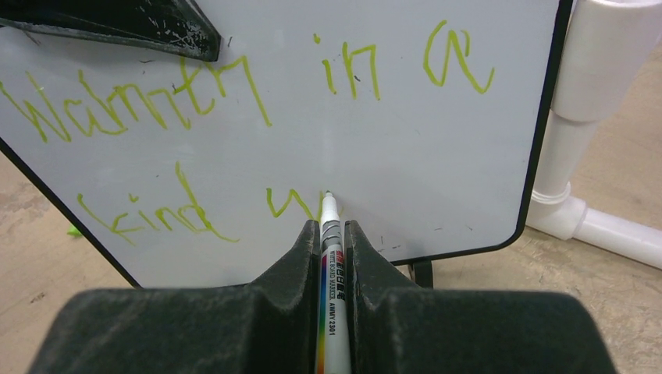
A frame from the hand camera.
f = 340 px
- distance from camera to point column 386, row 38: 15.5 cm.
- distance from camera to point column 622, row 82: 15.6 cm.
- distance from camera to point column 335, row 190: 21.0 cm.
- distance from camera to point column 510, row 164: 20.1 cm.
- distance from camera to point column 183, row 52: 14.9 cm.
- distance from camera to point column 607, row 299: 23.5 cm.
